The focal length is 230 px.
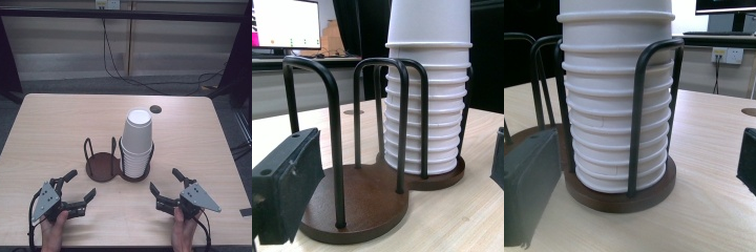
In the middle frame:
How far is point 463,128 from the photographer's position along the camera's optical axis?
262 millimetres

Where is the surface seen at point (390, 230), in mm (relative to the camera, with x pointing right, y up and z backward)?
(10, -83, -181)

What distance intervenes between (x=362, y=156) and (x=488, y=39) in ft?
2.269

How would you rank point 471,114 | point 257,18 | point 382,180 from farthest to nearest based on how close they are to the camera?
1. point 257,18
2. point 471,114
3. point 382,180

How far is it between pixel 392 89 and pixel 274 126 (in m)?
0.299

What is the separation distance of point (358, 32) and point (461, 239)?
6.918 feet

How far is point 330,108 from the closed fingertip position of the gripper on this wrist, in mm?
51

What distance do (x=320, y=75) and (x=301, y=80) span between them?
158.1 cm

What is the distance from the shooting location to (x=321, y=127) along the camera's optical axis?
1.442ft

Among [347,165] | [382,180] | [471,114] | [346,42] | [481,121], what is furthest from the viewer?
[346,42]

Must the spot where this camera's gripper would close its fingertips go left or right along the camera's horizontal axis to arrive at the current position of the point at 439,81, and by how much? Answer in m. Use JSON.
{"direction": "right", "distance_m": 0.043}

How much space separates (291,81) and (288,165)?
0.127 m

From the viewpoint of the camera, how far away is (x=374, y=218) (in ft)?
0.586

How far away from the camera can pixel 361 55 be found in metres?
2.069

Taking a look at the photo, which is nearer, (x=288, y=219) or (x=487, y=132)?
(x=288, y=219)

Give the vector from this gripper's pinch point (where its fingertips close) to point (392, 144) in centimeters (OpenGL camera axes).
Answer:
(0.3, -1.2, -13.5)

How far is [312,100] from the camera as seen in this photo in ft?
5.550

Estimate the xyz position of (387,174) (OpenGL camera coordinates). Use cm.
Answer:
(1.1, -5.2, -24.3)

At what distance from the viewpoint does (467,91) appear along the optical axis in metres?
0.247

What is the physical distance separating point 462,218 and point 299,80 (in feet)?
5.177

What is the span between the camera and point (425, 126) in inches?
8.51

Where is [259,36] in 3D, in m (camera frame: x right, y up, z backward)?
(-0.826, 0.629, -1.610)

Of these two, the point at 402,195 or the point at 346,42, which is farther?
the point at 346,42

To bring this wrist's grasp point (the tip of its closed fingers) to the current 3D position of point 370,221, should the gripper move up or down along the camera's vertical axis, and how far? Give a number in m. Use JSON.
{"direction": "down", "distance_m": 0.066}

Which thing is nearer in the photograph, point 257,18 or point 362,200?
point 362,200

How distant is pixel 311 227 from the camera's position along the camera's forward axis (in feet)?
0.562

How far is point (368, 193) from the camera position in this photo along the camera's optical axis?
21.0 cm
